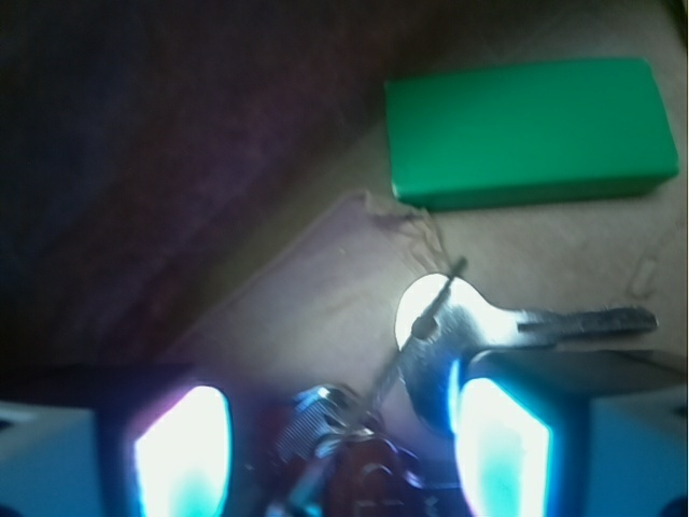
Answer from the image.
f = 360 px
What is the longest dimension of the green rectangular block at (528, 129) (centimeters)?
approx. 6.0 cm
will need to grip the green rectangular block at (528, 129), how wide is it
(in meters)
approx. 0.031 m
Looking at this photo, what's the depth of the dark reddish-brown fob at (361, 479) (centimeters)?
approx. 7.2 cm
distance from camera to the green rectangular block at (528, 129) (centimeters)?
approx. 7.3 cm
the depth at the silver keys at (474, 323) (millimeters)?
approx. 76 mm
